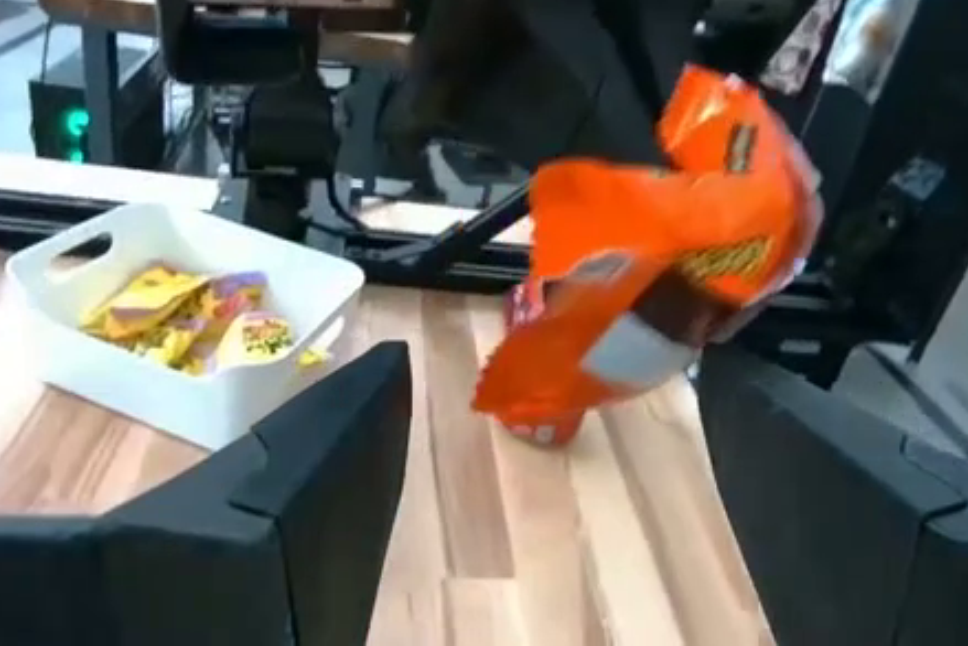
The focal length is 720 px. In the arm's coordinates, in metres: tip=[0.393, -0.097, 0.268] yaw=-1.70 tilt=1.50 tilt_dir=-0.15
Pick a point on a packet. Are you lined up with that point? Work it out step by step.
Packet: at (658, 261)
Going straight down, the gripper lands: below the picture
Offset right in the picture ≈ 0.013 m
Offset up in the picture ≈ 0.011 m
Picture right, in the arm's axes = (cos(yaw), sin(yaw)) = (cos(-1.70), sin(-1.70)) = (-0.129, -0.992)
Picture up, in the arm's axes = (-sin(yaw), cos(yaw)) = (0.992, -0.129)
Move = offset right × picture right + offset up × picture up = 0.013 × (-0.129, -0.992) + 0.011 × (0.992, -0.129) = (0.009, -0.014) m
New position = tip + move = (0.393, -0.097) + (0.009, -0.014) = (0.402, -0.111) m
Distance to move = √(0.009² + (-0.014)²) = 0.017 m
Lined up (within 0.02 m)? 0.017 < 0.02, so yes
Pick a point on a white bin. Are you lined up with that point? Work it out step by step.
White bin: at (186, 329)
Going straight down, the gripper lands: below the picture
Offset right in the picture ≈ -0.189 m
Offset up in the picture ≈ 0.335 m
Picture right, in the arm's axes = (cos(yaw), sin(yaw)) = (cos(-1.70), sin(-1.70)) = (-0.129, -0.992)
Picture up, in the arm's axes = (-sin(yaw), cos(yaw)) = (0.992, -0.129)
Move = offset right × picture right + offset up × picture up = -0.189 × (-0.129, -0.992) + 0.335 × (0.992, -0.129) = (0.357, 0.144) m
New position = tip + move = (0.393, -0.097) + (0.357, 0.144) = (0.750, 0.047) m
Distance to move = √(0.357² + 0.144²) = 0.385 m
Lined up (within 0.02 m)? 0.385 ≥ 0.02, so no
